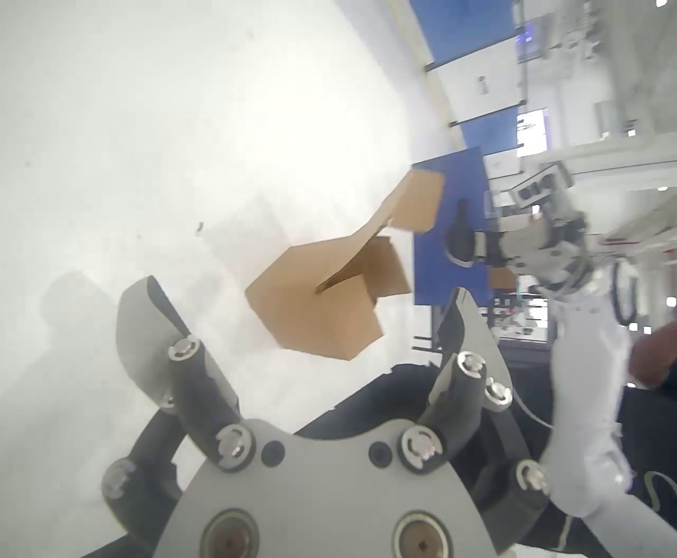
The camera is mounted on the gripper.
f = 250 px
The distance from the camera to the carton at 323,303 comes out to 0.2 m.
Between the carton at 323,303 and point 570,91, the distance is 7.2 m.
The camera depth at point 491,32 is 2.6 m.
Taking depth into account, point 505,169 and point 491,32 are 3.1 m apart.
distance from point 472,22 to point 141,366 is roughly 4.0 m
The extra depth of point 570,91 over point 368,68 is 3.9 m.
